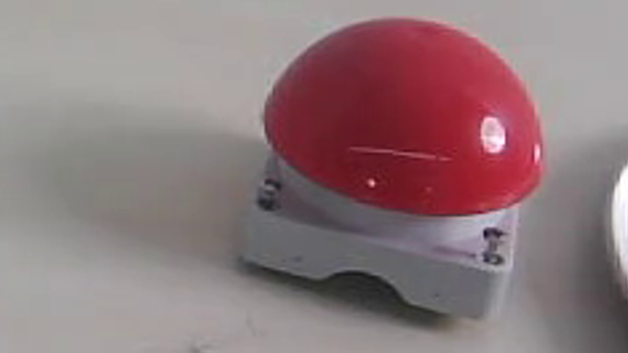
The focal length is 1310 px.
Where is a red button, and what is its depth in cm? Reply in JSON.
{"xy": [399, 116], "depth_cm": 41.0}
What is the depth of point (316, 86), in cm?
42.2
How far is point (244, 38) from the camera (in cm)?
56.9
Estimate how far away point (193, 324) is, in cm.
41.0
